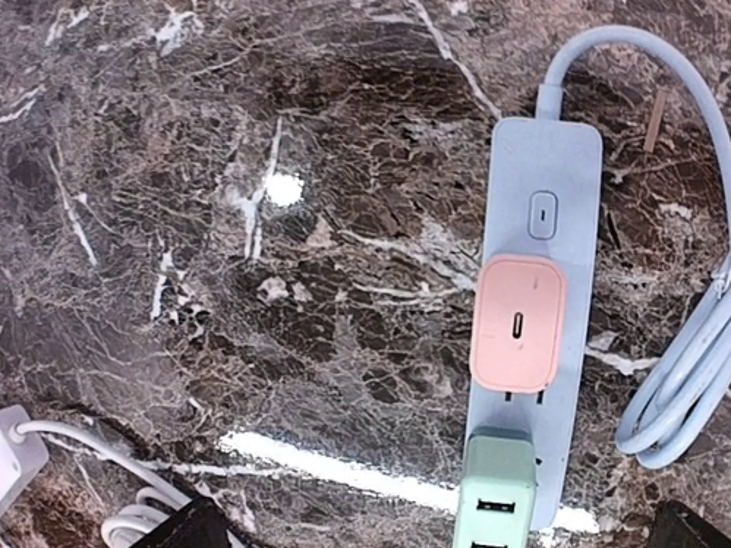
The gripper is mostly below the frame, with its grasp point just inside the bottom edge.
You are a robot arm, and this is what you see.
(1) Operator check: the pink charger located at (520, 287) left or right of TCP? Answer in a sentence.
Solution: In the photo, the pink charger located at (520, 287) is found to the right of the gripper.
(2) Along the approach axis only, how far from the fingertips to the green adapter located at (498, 484) (centimeters)? Answer in a sentence.
Solution: The gripper's remaining advance to be level with the green adapter located at (498, 484) is 4.9 centimeters.
(3) am I lined up on the green adapter located at (498, 484) to within 2 centimeters
Solution: No.
(4) In camera terms, does the TCP go up or down to point at the pink charger located at (520, 287)? Answer in a sentence.
Solution: Pointing the TCP at the pink charger located at (520, 287) means moving it in the image up.
(5) How far does the camera sit from the pink charger located at (520, 287) (centimeters)? Answer in a sentence.
Solution: Measured from the camera, the pink charger located at (520, 287) is 15.1 centimeters away.
